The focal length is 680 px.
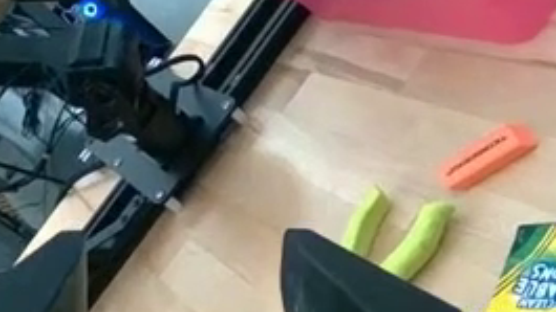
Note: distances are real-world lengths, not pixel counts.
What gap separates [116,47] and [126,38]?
1.6 centimetres

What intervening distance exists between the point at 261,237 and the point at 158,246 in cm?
12.2

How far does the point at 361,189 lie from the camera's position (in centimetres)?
52.9

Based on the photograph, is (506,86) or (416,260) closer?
(416,260)

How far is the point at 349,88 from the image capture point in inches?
23.56

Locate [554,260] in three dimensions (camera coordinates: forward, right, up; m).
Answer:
(0.381, 0.135, -0.052)

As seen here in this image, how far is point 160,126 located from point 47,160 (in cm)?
202.5

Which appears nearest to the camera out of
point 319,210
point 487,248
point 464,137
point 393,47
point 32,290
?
point 32,290

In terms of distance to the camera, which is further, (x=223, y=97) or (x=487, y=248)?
(x=223, y=97)

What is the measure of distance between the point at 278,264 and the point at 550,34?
0.247 meters

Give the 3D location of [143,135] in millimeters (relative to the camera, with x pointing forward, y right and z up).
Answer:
(642, -128, 20)

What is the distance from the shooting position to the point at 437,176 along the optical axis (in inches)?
19.54

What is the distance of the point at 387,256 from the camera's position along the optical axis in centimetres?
48.0

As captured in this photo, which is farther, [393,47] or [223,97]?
[223,97]

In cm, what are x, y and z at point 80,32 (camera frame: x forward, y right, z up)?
(57.5, -17.1, 10.8)

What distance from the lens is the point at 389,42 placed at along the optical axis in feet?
1.974

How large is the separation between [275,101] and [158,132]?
11.4 cm

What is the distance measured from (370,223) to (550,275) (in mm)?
136

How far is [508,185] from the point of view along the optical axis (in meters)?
0.461

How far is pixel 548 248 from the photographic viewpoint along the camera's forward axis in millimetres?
387

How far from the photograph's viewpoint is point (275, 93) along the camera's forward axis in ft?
2.159

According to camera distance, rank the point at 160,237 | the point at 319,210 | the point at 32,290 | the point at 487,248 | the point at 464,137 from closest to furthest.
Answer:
the point at 32,290 < the point at 487,248 < the point at 464,137 < the point at 319,210 < the point at 160,237

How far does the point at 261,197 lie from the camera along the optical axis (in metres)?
0.589
